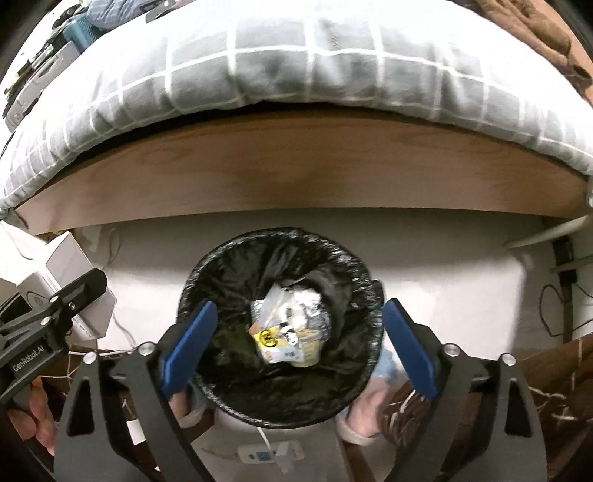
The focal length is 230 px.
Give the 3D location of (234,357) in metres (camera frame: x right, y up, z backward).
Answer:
(-0.122, -0.210, -0.365)

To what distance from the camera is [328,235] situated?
571mm

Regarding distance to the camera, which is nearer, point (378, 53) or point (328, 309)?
point (378, 53)

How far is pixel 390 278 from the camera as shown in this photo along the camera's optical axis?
0.531 m

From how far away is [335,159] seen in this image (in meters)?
0.223

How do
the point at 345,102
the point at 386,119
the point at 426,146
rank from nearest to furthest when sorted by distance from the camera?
the point at 345,102
the point at 386,119
the point at 426,146

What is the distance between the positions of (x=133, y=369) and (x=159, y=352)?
13 mm

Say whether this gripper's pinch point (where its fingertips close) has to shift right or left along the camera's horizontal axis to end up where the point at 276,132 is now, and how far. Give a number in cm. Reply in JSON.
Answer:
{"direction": "left", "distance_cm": 2.4}

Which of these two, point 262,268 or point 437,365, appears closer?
point 437,365

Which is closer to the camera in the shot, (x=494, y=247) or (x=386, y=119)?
(x=386, y=119)

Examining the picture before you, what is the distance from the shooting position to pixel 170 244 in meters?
0.589

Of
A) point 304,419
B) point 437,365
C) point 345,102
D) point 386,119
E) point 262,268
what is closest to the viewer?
point 437,365

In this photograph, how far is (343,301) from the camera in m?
0.339

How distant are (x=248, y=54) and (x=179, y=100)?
0.190 ft

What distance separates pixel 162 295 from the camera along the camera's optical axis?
0.547 meters

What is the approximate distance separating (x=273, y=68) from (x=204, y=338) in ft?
0.515

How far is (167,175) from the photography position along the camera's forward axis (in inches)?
9.19

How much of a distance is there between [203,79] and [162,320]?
24.48 inches

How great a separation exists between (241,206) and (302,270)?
0.481 ft

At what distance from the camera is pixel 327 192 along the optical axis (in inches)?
11.31

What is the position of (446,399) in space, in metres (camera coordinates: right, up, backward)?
(0.043, -0.047, -0.046)

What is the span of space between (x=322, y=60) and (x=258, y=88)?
4.5cm

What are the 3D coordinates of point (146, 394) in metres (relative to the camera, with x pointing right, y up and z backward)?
(-0.045, -0.044, -0.043)

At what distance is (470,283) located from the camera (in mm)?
512

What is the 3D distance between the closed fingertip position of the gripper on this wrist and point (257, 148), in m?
0.154

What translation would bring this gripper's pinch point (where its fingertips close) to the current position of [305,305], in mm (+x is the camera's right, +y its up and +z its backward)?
(8, -102, -356)

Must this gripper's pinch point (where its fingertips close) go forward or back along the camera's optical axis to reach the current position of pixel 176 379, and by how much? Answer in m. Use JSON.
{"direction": "back", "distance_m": 0.069}
